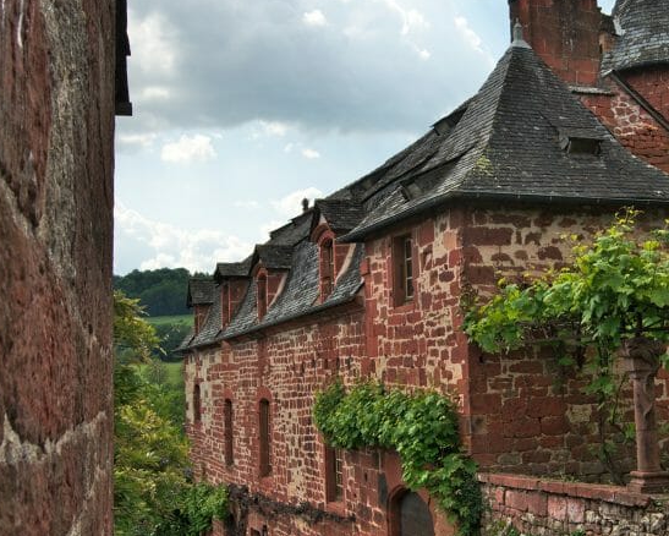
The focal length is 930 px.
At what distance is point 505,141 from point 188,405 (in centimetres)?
1968

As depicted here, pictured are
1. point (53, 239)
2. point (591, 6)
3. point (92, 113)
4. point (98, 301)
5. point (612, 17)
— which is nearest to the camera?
point (53, 239)

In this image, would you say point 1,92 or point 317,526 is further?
point 317,526

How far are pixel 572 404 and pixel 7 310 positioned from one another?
1143cm

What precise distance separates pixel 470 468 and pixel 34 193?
1071cm

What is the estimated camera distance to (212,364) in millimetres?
26505

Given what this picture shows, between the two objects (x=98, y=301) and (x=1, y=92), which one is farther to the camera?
(x=98, y=301)

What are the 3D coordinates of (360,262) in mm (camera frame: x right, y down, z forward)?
(457, -91, 16157)

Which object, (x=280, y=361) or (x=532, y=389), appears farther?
(x=280, y=361)

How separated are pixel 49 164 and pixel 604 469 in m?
11.4

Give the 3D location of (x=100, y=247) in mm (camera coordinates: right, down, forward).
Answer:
(-821, -69, 3347)

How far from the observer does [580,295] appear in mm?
9543

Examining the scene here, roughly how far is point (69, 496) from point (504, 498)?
31.7 feet

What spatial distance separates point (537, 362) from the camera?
1170 cm

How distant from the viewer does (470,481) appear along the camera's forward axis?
37.3ft

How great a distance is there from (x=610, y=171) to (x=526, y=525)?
512cm

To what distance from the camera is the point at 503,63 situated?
14.4 meters

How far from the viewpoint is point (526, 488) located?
1029cm

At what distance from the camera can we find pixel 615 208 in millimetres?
12303

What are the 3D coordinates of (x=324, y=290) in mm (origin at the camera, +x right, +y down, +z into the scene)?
(-166, 416, 16902)

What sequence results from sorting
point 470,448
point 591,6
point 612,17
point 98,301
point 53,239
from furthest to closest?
1. point 612,17
2. point 591,6
3. point 470,448
4. point 98,301
5. point 53,239

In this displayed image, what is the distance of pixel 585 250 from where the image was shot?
10.8 metres

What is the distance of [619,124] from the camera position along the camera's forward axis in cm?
1531
